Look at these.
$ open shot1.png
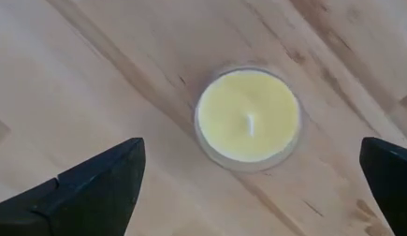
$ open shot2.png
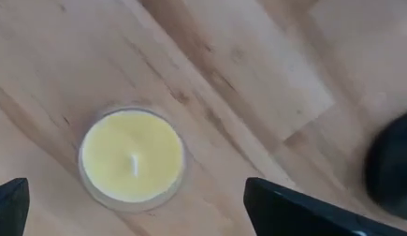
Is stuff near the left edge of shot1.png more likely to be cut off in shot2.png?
Yes

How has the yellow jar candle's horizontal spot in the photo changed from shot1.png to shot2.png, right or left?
Left

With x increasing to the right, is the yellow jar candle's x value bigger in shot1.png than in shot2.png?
Yes

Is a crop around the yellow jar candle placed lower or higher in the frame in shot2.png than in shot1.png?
Lower

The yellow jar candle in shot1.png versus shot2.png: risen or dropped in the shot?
Risen

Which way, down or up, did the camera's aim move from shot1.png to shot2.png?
Up

